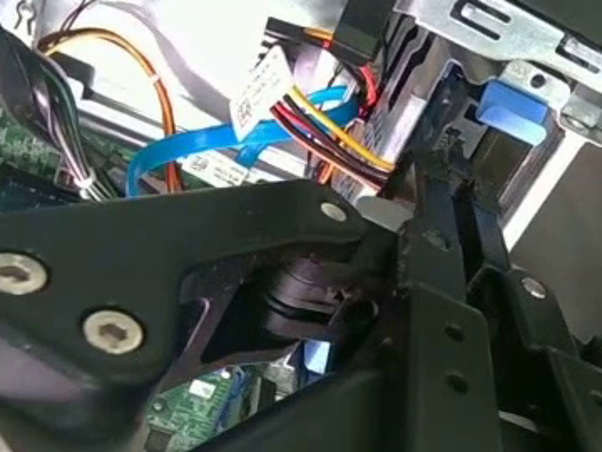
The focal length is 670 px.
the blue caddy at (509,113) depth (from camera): 153 mm
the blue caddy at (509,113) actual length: 17 mm
